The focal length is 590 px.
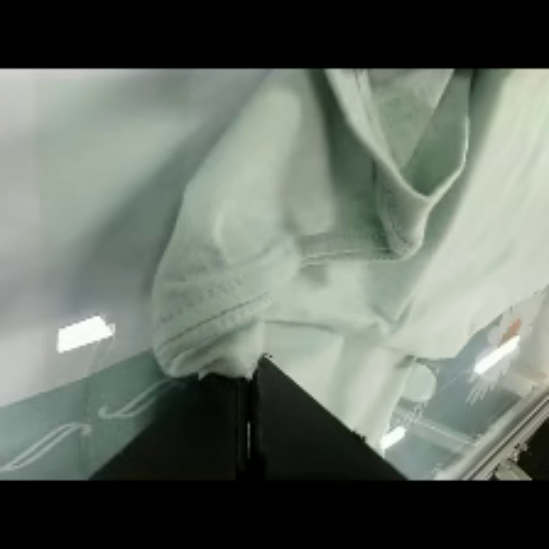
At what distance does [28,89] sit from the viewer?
126mm

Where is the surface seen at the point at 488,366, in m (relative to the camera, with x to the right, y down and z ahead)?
(0.190, 0.067, 0.479)

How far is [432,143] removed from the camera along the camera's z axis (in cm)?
20.5

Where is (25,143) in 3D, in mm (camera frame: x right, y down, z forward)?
(-51, -31, 130)

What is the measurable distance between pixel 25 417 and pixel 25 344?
2.4cm

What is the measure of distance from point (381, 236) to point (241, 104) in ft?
0.224

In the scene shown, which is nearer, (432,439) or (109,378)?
(109,378)

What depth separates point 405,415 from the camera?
1.258ft

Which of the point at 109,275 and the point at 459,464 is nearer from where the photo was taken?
the point at 109,275

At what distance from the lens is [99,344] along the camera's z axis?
17.0 cm

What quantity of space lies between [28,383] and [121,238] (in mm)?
46

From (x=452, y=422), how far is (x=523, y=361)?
13.4 cm

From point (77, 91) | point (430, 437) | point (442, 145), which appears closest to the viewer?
point (77, 91)

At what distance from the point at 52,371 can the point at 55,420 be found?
0.018 meters

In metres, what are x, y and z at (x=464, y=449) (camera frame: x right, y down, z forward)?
(0.191, 0.152, 0.540)

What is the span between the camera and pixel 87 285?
6.22 inches

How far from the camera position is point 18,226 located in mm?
138

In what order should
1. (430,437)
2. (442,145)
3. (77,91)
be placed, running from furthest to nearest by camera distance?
(430,437), (442,145), (77,91)

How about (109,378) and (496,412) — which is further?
(496,412)

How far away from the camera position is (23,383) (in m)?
0.158

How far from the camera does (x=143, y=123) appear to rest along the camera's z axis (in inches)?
5.83

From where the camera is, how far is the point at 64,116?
13.4 cm

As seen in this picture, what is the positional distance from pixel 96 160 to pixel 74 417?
0.079m
